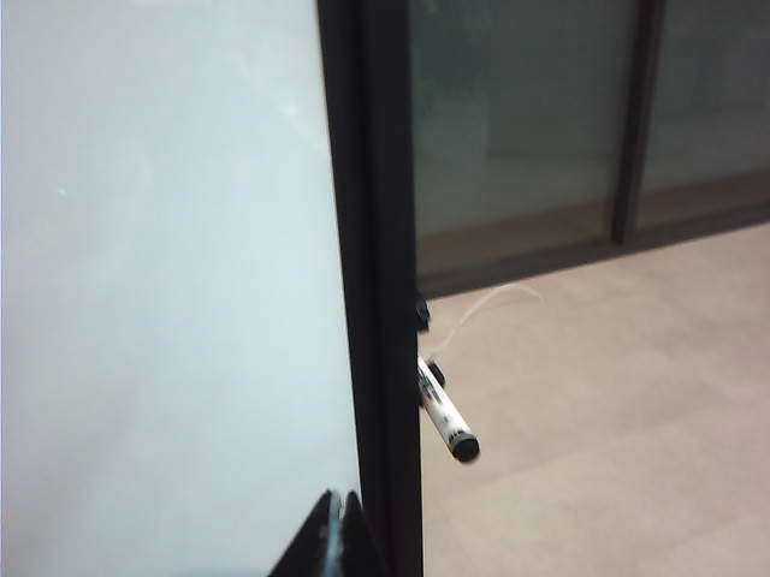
If I add a logo on one half, which half makes it overlap the part of the board at (158, 241), right or left?
Options: left | right
-> left
Measuring sideways from the board at (158, 241), which edge of the frame, right or left, could a ruler reach in the shortest distance?
Options: right | left
-> left
